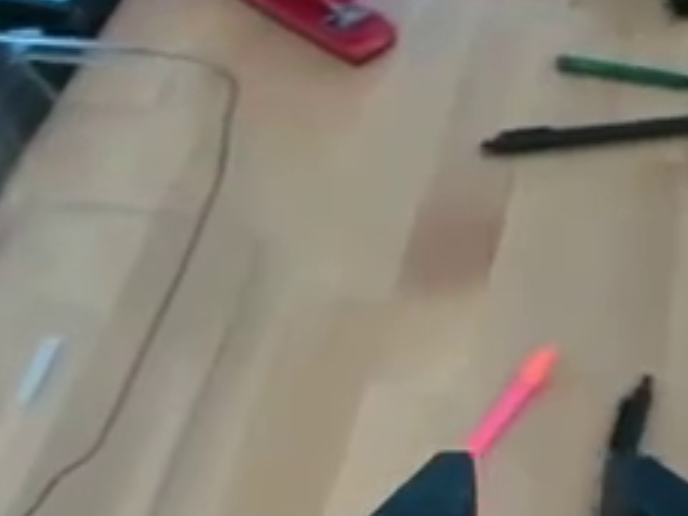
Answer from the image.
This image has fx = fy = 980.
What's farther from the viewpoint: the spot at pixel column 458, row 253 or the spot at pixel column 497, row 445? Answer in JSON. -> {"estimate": "spot at pixel column 458, row 253"}
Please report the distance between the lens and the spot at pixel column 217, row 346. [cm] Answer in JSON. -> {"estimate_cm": 50.1}
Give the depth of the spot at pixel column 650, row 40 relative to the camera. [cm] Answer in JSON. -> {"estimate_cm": 60.9}
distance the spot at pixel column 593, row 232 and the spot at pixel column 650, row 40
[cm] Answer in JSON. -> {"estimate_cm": 16.6}
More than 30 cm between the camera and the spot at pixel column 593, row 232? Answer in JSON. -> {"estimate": true}
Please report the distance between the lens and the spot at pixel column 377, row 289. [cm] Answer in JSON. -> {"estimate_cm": 51.1}
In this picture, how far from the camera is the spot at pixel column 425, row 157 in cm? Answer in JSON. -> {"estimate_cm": 56.7}
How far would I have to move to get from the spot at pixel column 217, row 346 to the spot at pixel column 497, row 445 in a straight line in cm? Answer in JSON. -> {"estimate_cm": 15.2}
